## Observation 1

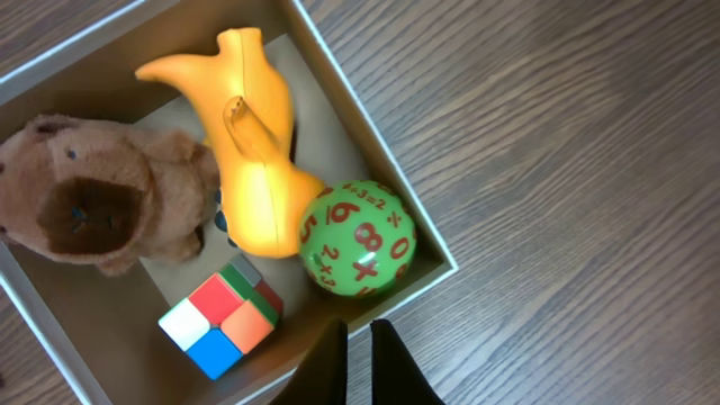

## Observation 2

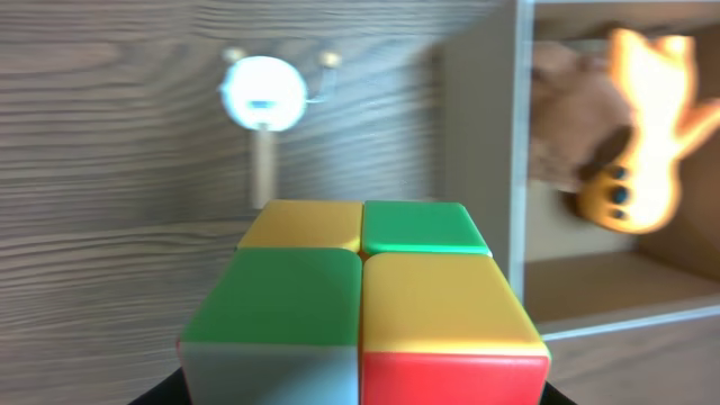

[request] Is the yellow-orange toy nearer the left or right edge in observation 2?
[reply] right
